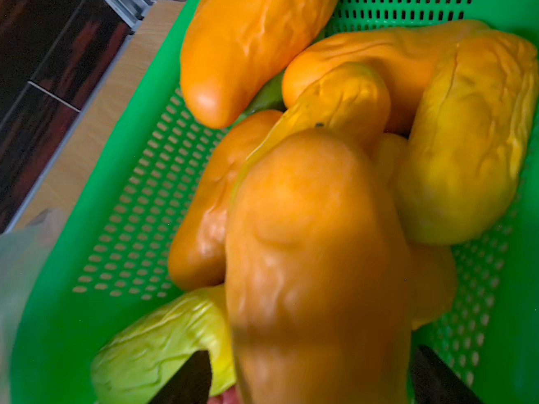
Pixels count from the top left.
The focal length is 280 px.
Estimate the camera's range to the mango at [314, 281]. (in centimetres) Return JSON. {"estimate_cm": 8.4}
For the tool to point directly at the mango at [314, 281], does it move up or down in the camera picture? Return JSON. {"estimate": "up"}
